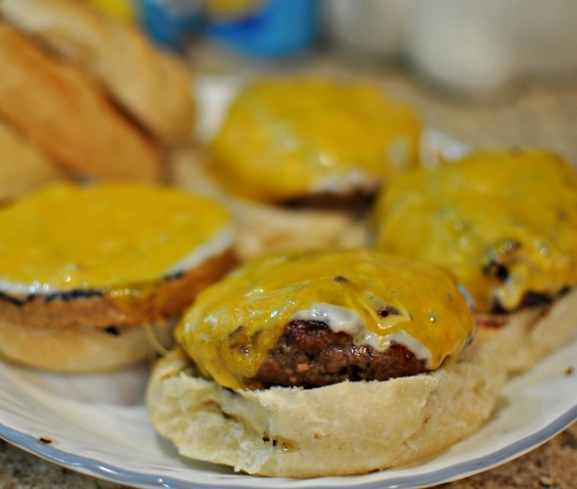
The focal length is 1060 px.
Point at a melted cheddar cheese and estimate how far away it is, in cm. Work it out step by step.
Position in the image: (329, 300)
Endpoints: (179, 324), (461, 297)
Span in the image = √((461 − 179)² + (324 − 297)²) = 283 px
Physical span ≈ 8.6 cm
Distance = focal length × physical span ÷ span in the image = 1060 × 8.6 ÷ 283 = 32.2 cm
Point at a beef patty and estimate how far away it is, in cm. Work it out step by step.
Position in the image: (330, 359)
Endpoints: (265, 359), (423, 361)
Span in the image = √((423 − 265)² + (361 − 359)²) = 158 px
Physical span ≈ 4.6 cm
Distance = focal length × physical span ÷ span in the image = 1060 × 4.6 ÷ 158 = 30.9 cm
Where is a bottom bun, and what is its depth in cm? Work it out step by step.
Position in the image: (323, 419)
Endpoints: (155, 424), (493, 407)
Span in the image = √((493 − 155)² + (424 − 407)²) = 338 px
Physical span ≈ 10.0 cm
Distance = focal length × physical span ÷ span in the image = 1060 × 10.0 ÷ 338 = 31.4 cm
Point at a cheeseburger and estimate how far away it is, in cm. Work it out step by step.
Position in the image: (323, 367)
Endpoints: (150, 384), (490, 349)
Span in the image = √((490 − 150)² + (384 − 349)²) = 342 px
Physical span ≈ 10.2 cm
Distance = focal length × physical span ÷ span in the image = 1060 × 10.2 ÷ 342 = 31.6 cm
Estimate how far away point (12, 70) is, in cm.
42.3
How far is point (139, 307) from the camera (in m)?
0.366
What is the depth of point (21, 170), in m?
0.426
